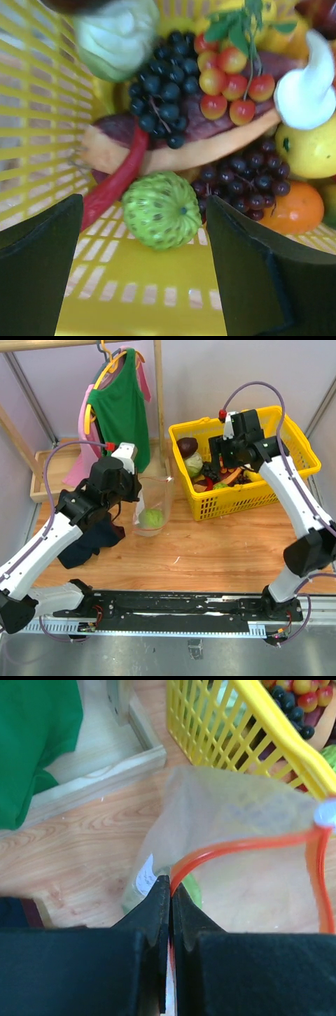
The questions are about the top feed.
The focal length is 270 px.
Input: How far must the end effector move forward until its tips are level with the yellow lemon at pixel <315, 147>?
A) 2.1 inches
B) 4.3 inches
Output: B
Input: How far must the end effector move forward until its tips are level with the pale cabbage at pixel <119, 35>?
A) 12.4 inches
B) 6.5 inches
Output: B
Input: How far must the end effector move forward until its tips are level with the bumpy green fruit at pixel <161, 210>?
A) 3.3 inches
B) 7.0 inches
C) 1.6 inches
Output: C
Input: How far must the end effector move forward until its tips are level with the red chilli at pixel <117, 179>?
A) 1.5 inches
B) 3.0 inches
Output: B
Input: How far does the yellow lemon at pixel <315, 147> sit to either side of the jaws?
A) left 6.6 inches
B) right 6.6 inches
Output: B
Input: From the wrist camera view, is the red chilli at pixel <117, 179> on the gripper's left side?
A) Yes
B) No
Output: A
